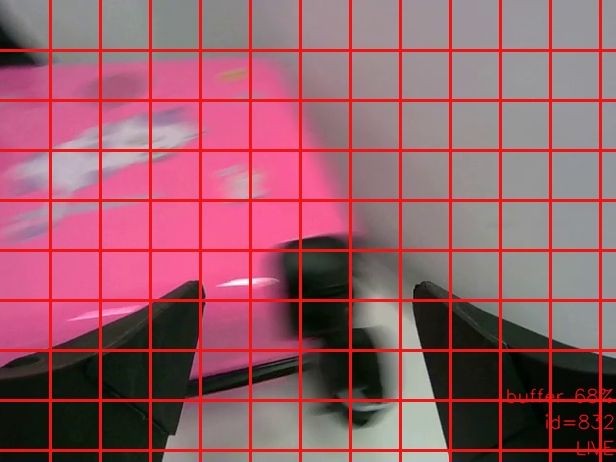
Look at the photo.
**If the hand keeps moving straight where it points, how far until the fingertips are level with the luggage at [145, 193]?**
12.6cm

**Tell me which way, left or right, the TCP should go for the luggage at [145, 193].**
left

